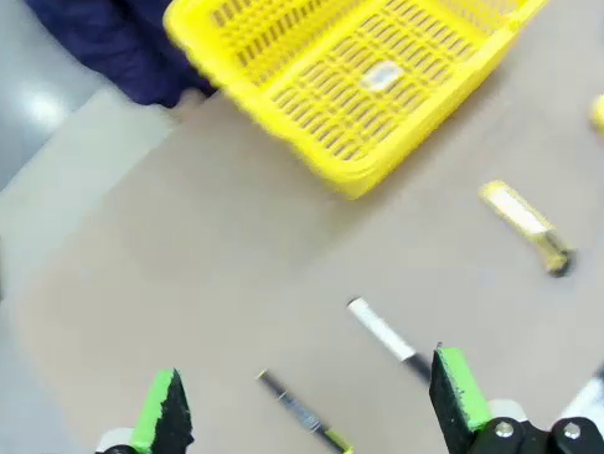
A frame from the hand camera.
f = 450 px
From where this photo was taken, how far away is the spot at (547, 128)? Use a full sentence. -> The z-distance from the camera to the spot at (547, 128) is 19.8in.
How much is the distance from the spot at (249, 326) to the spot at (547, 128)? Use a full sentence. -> The vector from the spot at (249, 326) to the spot at (547, 128) has a length of 17.3in.
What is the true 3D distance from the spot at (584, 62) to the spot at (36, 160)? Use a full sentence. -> Taking depth into account, the spot at (584, 62) and the spot at (36, 160) are 75.8in apart.
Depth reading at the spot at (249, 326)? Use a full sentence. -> The range from the camera to the spot at (249, 326) is 19.5in.
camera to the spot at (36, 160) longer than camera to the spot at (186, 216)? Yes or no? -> Yes
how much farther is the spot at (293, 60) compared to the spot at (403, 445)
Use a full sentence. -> From the viewpoint, the spot at (293, 60) is farther than the spot at (403, 445) by approximately 4.2in.
